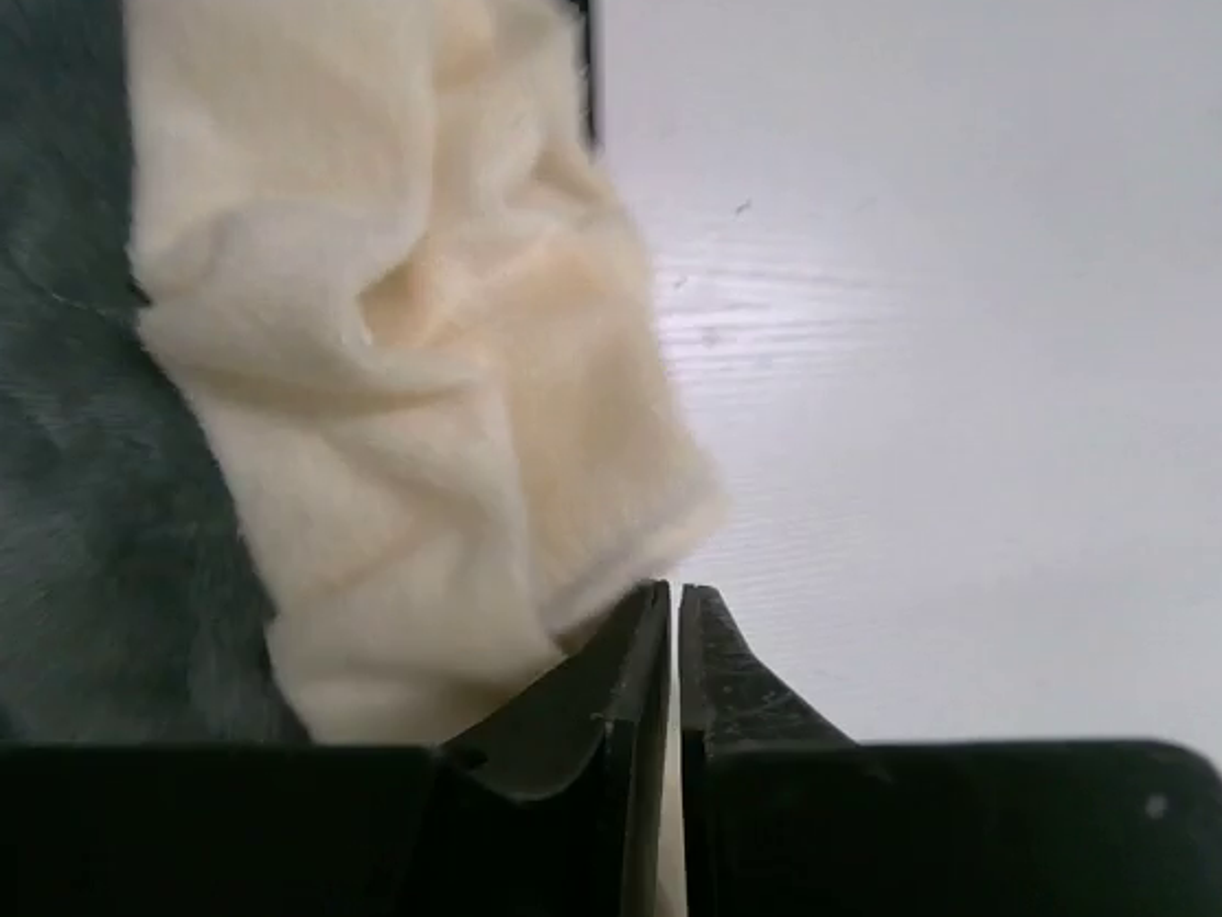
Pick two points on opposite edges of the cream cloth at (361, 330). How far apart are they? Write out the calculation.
True size ≈ 8.1 cm
Opposite edges: (180, 386), (639, 246)
Size in pixels = √((639 − 180)² + (386 − 246)²) = 480 px
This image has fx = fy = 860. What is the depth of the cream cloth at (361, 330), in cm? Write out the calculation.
Distance = focal length × true size / size in pixels = 860 × 8.1 / 480 = 14.5 cm
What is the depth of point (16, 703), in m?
0.195
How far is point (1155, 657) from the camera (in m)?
0.365
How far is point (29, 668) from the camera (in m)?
0.194
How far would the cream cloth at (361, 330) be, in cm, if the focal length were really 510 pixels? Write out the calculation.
Distance = focal length × true size / size in pixels = 510 × 8.1 / 480 = 8.6 cm
